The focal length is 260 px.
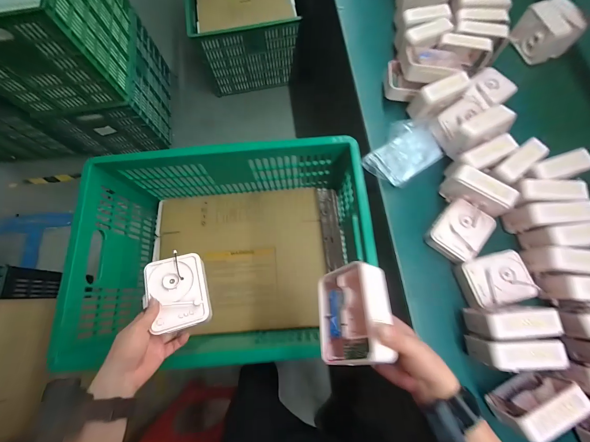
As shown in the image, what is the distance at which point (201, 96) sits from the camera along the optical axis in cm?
159.6

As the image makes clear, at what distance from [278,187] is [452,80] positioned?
0.525 meters

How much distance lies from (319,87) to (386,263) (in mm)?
1079

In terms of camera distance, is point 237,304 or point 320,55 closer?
point 237,304

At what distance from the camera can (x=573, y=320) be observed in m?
0.480

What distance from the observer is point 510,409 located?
47.2cm

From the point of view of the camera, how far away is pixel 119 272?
0.693 m

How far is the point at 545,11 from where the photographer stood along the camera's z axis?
67.8cm

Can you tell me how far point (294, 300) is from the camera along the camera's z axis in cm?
71.8

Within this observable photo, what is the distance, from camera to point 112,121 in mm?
1244

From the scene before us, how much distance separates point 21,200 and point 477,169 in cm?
218.1

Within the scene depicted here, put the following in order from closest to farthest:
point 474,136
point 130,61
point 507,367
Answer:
point 507,367 → point 474,136 → point 130,61

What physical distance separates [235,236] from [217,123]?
1016 mm

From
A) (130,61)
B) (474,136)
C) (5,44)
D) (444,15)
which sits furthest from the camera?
(130,61)

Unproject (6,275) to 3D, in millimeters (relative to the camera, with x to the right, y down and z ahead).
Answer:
(-1074, 205, 950)

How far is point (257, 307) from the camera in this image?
70.3 cm

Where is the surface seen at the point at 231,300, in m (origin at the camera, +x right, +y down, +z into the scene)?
(-0.172, 0.216, 0.693)

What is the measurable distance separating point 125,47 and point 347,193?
4.271 ft

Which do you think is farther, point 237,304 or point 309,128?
point 309,128

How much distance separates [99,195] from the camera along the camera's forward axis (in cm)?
63.2

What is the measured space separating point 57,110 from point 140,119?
1.035 feet

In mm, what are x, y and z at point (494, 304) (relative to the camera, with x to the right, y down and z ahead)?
(401, 168, 514)

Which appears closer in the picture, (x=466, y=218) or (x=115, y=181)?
(x=466, y=218)
